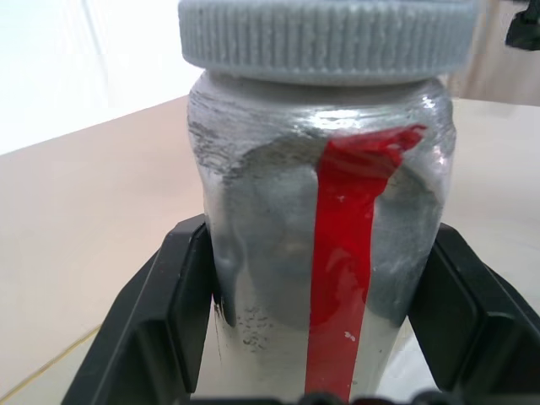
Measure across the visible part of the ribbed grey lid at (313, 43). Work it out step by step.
True size ≈ 5.3 cm
Endpoints: (181, 43), (471, 43)
Apparent size = 471 - 181 = 290 px
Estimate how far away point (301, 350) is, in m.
0.074
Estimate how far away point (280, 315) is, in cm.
7.0
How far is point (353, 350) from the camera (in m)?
0.075
